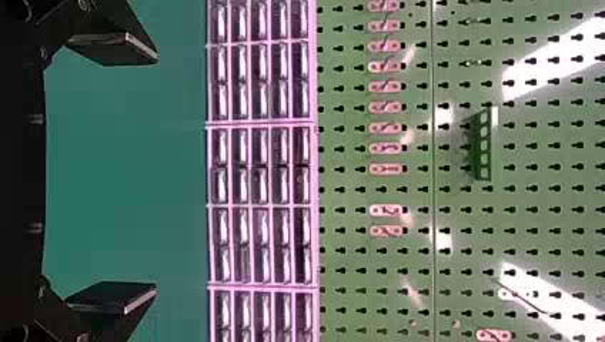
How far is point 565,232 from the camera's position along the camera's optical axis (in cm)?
71.0

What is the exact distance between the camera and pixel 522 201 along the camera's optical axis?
71.9 cm

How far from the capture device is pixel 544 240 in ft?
2.35

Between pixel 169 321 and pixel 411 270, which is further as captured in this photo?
pixel 411 270

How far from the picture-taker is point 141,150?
17.06 inches

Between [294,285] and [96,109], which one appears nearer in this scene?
[96,109]

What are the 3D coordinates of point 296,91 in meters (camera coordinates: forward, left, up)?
(0.619, 0.016, 0.165)

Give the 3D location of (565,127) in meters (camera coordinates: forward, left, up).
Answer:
(0.709, -0.609, 0.108)

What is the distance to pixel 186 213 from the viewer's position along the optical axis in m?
0.56

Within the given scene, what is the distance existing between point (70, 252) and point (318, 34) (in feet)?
2.27

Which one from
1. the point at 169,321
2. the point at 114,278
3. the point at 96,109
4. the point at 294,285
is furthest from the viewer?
the point at 294,285

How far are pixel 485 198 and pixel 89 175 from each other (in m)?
0.78

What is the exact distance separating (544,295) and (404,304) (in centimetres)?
32.3

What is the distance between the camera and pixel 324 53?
773mm

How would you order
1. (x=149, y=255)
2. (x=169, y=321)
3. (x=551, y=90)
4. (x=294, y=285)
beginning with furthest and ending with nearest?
(x=551, y=90) → (x=294, y=285) → (x=169, y=321) → (x=149, y=255)

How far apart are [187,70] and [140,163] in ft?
0.75

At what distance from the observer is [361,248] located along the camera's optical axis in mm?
765

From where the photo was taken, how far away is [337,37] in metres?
0.77

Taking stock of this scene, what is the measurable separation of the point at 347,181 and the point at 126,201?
1.617 feet

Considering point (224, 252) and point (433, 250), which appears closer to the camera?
point (224, 252)

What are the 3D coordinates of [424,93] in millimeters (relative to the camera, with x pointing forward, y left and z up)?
(747, -293, 196)

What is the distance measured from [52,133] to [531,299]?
3.120ft

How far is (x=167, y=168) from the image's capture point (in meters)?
0.50
